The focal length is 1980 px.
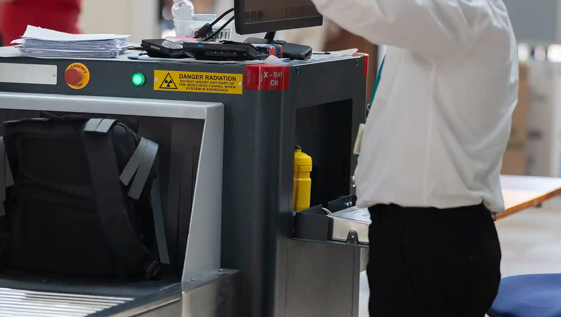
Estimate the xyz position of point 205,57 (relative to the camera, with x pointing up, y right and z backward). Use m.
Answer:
(0.22, -0.17, -4.38)

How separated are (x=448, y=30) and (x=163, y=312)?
785mm

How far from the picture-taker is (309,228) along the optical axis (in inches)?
171

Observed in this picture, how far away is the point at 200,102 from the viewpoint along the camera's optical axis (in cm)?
427

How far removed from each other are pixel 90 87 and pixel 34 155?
1.32 ft

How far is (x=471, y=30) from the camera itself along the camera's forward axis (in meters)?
3.46

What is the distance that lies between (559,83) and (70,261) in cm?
959

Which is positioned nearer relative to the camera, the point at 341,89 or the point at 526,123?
the point at 341,89

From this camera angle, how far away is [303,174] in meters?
4.47

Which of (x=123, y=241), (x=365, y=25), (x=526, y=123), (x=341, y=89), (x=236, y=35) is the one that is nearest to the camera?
(x=365, y=25)

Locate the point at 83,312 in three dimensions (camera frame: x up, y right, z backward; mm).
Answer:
(-275, -353, -3537)

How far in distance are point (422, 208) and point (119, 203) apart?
649 mm

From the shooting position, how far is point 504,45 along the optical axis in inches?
143

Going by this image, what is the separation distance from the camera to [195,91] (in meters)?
4.29

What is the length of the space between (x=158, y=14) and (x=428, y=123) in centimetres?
1222

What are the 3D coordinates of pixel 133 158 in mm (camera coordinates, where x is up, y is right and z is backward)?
(1, -292, -3921)

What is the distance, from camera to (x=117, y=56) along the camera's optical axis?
178 inches

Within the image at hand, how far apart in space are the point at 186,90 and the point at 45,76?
370 millimetres

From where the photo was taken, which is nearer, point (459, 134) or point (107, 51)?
point (459, 134)

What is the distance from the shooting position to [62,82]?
4465 millimetres

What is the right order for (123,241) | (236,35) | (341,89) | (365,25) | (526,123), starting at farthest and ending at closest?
(526,123) → (236,35) → (341,89) → (123,241) → (365,25)

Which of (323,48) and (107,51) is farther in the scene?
(323,48)

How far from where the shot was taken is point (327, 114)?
5.10 m
